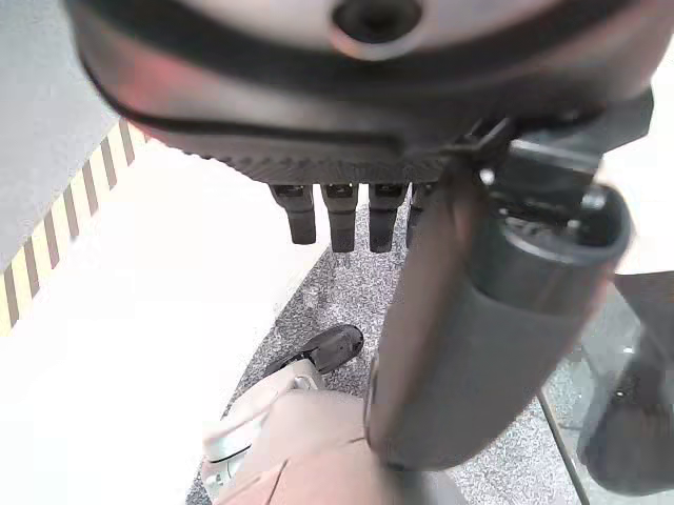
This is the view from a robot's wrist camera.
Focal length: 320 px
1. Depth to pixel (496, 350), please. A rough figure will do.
Depth: 7 centimetres.
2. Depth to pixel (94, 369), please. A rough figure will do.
Depth: 62 centimetres.
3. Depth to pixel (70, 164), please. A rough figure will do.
Depth: 69 centimetres.
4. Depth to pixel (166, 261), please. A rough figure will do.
Depth: 65 centimetres.
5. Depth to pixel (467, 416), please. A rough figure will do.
Depth: 8 centimetres.
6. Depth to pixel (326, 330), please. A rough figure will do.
Depth: 64 centimetres.
